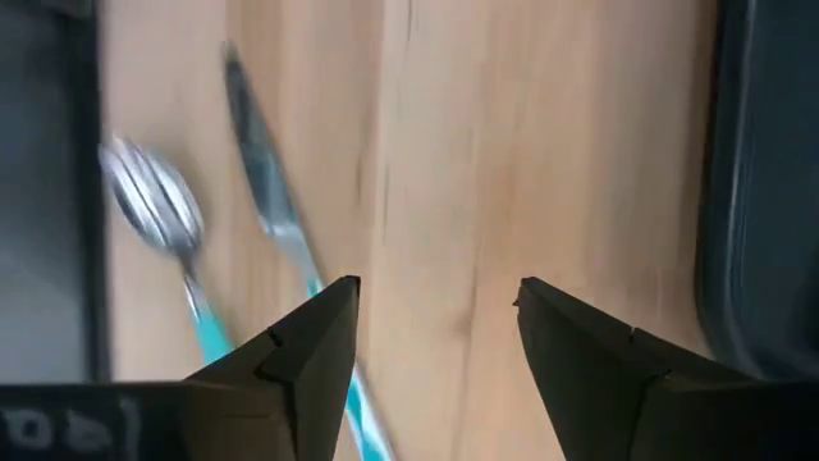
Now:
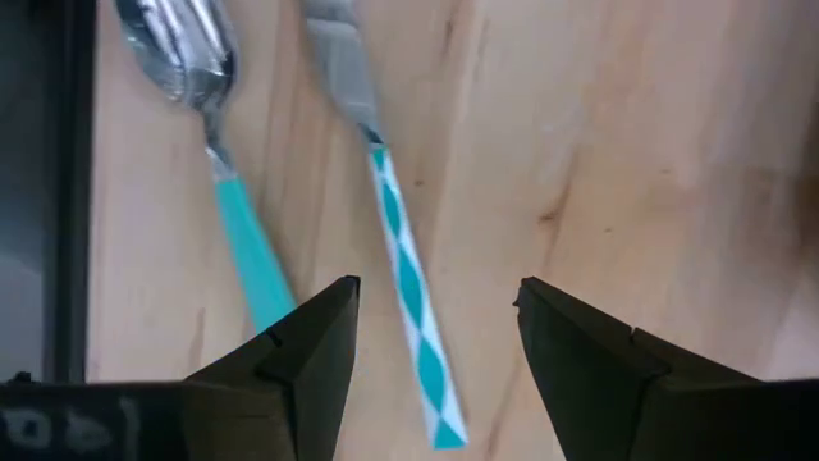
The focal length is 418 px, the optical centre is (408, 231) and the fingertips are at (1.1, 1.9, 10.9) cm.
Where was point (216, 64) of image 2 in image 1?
[183, 217]
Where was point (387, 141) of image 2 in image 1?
[318, 269]
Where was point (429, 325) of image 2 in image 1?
[369, 423]
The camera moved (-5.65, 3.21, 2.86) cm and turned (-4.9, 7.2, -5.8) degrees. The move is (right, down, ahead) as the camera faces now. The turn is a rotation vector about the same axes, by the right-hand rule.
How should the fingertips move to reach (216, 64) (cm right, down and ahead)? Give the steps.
Match in image 1: (183, 217)
Lens distortion: small
Without the rotation = (183, 217) rotated by (4.9, -7.2, 5.8) degrees = (112, 151)
Parallax in x = 112 − 216 = -104 px
Pixels from centre = 112 − 408 = -296 px
Depth = (focal length × move right − pixels from centre × move ahead) / parallax = (418 × (-5.65) − (-296) × 2.86) / (-104) = (-2361.7 − (-846.56)) / (-104) = -1515.14 / (-104) = 14.6 cm
Right of the camera = (x − centre x) × depth / focal length = (216 − 408) × 14.6 / 418 = -6.7 cm
Down from the camera = (y − centre y) × depth / focal length = (64 − 231) × 14.6 / 418 = -5.8 cm
Offset = (right, down, depth) − fingertips = (-6.7, -5.8, 14.6) − (1.1, 1.9, 10.9) = (-7.8, -7.7, 3.7) cm
Between the fingers? no
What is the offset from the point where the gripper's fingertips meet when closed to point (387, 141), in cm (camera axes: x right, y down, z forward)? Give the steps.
Match in image 1: (318, 269)
Lens distortion: small
Without the rotation = (318, 269) rotated by (4.9, -7.2, 5.8) degrees = (260, 222)
Parallax in x = 260 − 387 = -127 px
Pixels from centre = 260 − 408 = -148 px
Depth = (focal length × move right − pixels from centre × move ahead) / parallax = (418 × (-5.65) − (-148) × 2.86) / (-127) = (-2361.7 − (-423.28)) / (-127) = -1938.42 / (-127) = 15.3 cm
Right of the camera = (x − centre x) × depth / focal length = (387 − 408) × 15.3 / 418 = -0.8 cm
Down from the camera = (y − centre y) × depth / focal length = (141 − 231) × 15.3 / 418 = -3.3 cm
Offset = (right, down, depth) − fingertips = (-0.8, -3.3, 15.3) − (1.1, 1.9, 10.9) = (-1.9, -5.2, 4.4) cm
Between the fingers? no
